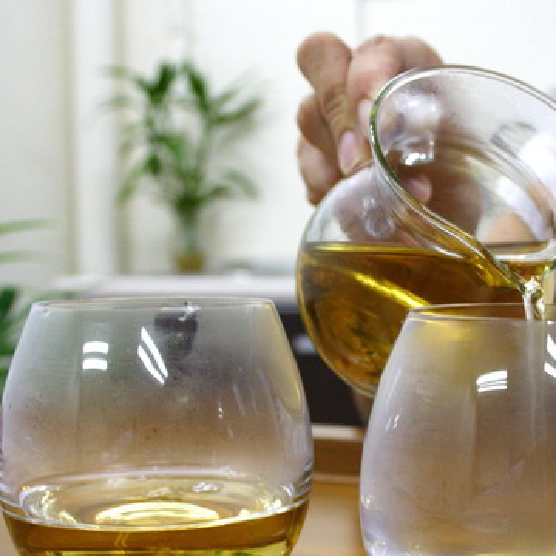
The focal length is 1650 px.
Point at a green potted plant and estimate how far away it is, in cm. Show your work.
Pixel: (183, 145)
Endpoints: (170, 62), (201, 269)
Size in the image = √((201 − 170)² + (269 − 62)²) = 209 px
True size ≈ 36.0 cm
Depth = focal length × true size ÷ size in the image = 1650 × 36.0 ÷ 209 = 284.2 cm
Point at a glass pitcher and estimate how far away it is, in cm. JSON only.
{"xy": [445, 210], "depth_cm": 49.1}
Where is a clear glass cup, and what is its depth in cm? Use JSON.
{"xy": [542, 490], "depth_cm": 35.4}
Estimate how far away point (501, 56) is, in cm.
262.4
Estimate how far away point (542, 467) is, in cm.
35.5
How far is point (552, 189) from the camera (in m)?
0.491
